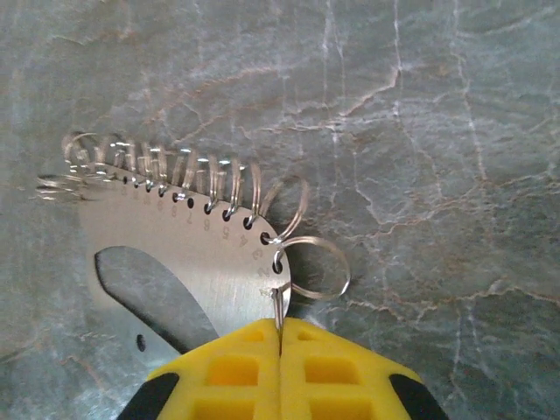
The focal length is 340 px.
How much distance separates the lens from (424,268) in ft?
0.286

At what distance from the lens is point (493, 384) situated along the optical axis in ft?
0.257

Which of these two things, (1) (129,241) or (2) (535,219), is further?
(1) (129,241)

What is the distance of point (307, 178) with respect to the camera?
0.107 m

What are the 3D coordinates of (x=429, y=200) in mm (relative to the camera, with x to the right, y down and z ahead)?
(37, -2, 86)

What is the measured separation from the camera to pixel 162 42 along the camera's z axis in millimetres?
151

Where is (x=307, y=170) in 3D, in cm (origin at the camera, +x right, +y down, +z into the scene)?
(0.8, -1.2, 10.7)

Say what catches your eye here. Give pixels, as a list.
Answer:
- keyring (166,254)
- split rings (311,267)

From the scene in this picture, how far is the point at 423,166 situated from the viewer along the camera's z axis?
8.7 centimetres

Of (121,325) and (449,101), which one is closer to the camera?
(449,101)

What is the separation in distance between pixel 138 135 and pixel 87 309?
0.104m

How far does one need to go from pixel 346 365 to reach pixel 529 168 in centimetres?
5.9

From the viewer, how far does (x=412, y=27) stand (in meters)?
0.089

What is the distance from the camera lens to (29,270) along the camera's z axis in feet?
0.776

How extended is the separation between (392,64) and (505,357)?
77 millimetres

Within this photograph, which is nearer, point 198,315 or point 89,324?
point 198,315

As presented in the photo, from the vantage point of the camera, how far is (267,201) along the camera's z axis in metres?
0.116

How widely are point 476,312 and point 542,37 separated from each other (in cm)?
6.3
